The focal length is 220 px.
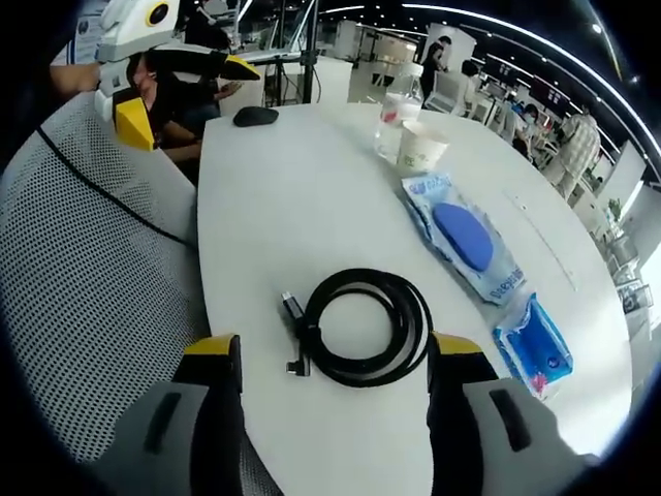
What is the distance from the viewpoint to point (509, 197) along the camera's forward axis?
0.365 m

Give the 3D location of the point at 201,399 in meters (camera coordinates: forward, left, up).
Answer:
(0.052, 0.047, -0.056)

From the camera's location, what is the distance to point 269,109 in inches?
15.54

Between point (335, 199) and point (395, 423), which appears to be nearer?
point (395, 423)

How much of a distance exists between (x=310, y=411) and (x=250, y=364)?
6.0 centimetres

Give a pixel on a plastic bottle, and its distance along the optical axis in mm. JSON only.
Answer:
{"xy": [390, 119], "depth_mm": 292}

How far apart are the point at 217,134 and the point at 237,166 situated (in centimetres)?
15.0

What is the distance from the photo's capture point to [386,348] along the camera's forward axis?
165mm

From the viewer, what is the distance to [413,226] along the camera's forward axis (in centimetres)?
26.0

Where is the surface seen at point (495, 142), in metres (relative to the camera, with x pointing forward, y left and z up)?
(0.627, -0.647, 0.408)

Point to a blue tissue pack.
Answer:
(533, 352)

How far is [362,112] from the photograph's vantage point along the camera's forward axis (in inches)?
19.60

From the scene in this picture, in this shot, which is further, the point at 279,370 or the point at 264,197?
the point at 264,197

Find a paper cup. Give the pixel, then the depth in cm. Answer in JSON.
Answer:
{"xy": [421, 147], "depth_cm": 26.4}

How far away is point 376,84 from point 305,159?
206.25 inches

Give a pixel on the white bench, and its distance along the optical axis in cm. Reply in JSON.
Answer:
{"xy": [279, 196], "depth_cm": 26.2}

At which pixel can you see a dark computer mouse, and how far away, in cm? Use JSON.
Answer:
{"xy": [254, 116], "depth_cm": 37.4}

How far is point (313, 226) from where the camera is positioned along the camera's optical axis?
0.239 m

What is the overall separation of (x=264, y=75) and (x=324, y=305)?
189.3 cm

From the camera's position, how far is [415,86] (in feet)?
0.822

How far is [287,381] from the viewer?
0.464 ft

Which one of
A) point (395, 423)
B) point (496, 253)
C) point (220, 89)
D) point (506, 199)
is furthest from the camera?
point (220, 89)
